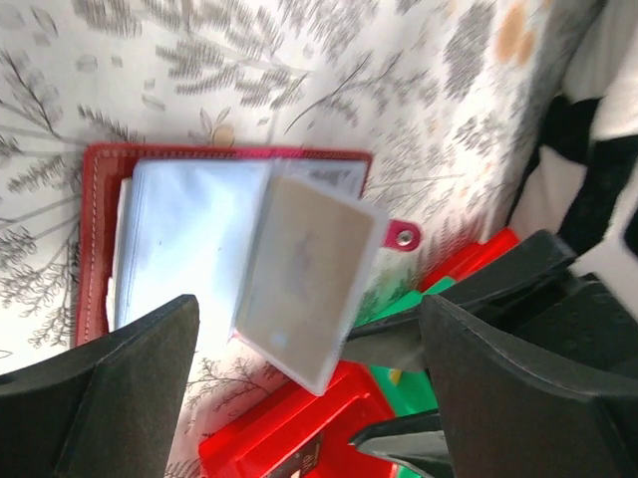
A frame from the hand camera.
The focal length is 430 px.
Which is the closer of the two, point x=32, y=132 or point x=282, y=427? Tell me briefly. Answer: Depth-wise, of point x=32, y=132 and point x=282, y=427, the nearer is point x=32, y=132.
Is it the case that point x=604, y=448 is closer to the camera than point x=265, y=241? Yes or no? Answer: Yes.
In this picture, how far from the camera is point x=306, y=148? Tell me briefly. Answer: Point x=306, y=148 sits 8.4 inches from the camera.
